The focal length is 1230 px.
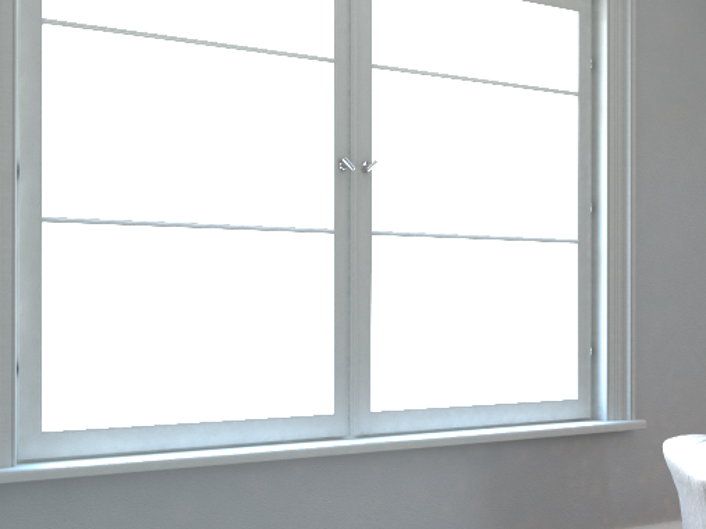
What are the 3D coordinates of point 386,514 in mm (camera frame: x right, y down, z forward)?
(111, 832, 4087)

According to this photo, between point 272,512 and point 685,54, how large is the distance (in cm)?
256

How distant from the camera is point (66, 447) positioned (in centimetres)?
348

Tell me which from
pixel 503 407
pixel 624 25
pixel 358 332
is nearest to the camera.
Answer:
pixel 358 332

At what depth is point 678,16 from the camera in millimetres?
4995

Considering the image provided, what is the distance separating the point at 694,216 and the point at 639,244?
346 millimetres

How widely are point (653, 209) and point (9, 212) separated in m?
2.62

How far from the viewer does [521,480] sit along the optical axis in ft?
14.6

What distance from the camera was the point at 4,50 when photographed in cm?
335

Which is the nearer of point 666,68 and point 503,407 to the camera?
point 503,407

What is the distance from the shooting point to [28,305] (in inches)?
135

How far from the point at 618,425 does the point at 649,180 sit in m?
0.98

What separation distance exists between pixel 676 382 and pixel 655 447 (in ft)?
0.92

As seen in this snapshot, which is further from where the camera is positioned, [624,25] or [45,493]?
[624,25]

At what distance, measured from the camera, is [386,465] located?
409 centimetres

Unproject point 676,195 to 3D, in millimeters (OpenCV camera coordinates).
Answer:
(1291, -274, 4964)

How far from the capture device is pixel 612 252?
186 inches

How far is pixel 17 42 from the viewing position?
3451 millimetres

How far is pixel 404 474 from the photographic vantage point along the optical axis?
13.6 feet

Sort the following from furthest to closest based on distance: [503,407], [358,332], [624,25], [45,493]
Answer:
[624,25] → [503,407] → [358,332] → [45,493]

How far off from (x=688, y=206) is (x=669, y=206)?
0.12 metres

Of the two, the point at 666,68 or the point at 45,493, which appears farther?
the point at 666,68

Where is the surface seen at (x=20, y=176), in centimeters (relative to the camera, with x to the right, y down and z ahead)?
(-92, -24, 342)
